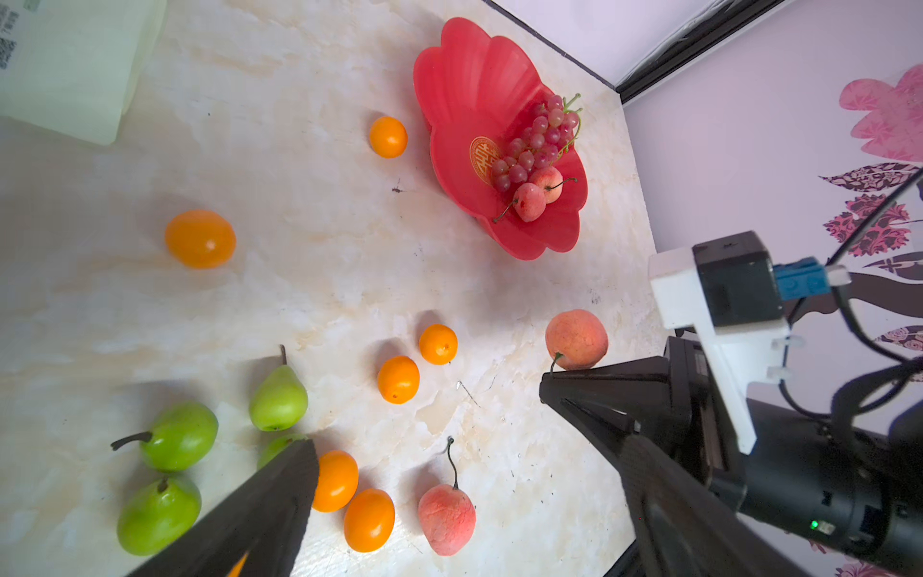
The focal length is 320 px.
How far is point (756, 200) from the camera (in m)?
0.584
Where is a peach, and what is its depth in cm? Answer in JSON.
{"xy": [575, 333], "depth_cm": 22.0}
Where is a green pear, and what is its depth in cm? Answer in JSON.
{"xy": [178, 439], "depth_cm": 15.9}
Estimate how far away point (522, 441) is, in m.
0.335
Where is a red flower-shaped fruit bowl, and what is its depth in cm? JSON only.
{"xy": [479, 87], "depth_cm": 38.2}
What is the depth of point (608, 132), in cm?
62.4
